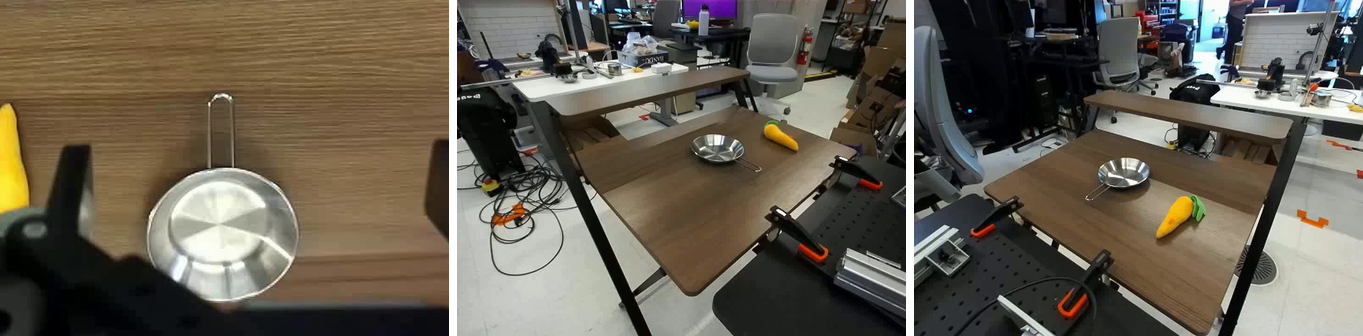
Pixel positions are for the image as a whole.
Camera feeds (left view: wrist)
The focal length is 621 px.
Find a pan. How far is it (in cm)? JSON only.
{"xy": [222, 233], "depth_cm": 57.7}
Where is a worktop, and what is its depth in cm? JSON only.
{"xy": [207, 26], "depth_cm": 52.2}
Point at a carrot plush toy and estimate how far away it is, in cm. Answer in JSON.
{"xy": [5, 164], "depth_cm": 52.9}
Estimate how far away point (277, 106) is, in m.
0.55
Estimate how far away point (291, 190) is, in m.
0.58
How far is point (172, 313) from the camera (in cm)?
8.8
